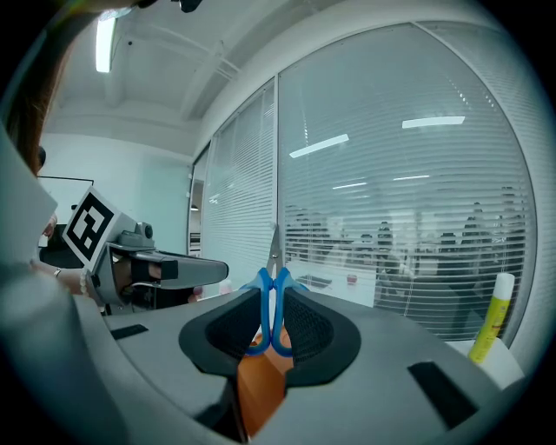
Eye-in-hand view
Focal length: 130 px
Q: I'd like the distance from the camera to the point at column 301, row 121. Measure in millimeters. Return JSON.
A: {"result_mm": 554}
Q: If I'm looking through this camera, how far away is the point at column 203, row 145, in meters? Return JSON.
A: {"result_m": 1.573}
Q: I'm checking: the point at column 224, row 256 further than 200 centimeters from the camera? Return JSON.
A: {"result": false}
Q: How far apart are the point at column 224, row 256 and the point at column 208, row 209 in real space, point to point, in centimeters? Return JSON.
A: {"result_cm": 57.9}
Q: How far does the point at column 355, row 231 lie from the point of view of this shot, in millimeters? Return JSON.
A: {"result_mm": 395}
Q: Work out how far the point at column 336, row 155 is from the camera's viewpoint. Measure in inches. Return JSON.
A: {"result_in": 17.4}
